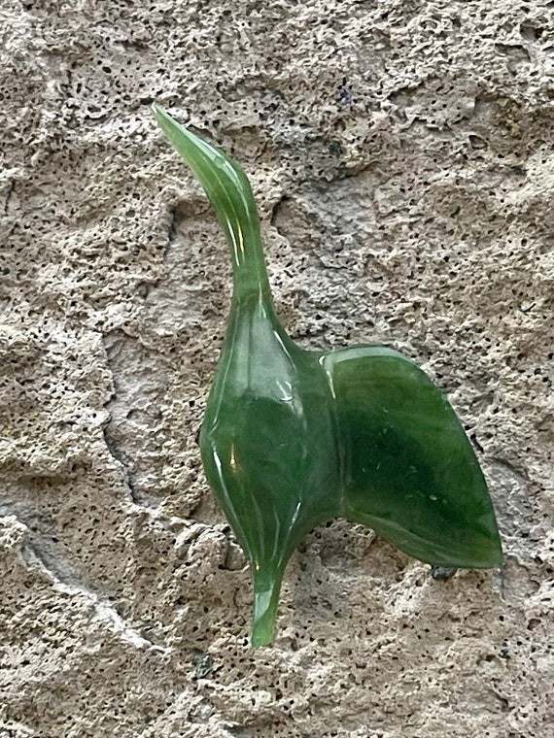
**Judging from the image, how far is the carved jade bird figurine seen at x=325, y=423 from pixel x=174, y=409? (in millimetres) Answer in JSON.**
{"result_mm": 27}

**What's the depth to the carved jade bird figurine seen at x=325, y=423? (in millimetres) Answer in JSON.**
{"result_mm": 183}

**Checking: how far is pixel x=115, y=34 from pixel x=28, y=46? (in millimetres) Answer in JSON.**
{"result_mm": 14}

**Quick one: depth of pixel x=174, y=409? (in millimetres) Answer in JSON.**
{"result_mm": 199}

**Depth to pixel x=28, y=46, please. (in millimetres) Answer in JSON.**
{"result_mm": 207}

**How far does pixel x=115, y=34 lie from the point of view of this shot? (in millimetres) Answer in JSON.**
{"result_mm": 208}

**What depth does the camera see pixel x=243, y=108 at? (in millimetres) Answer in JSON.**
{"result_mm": 204}

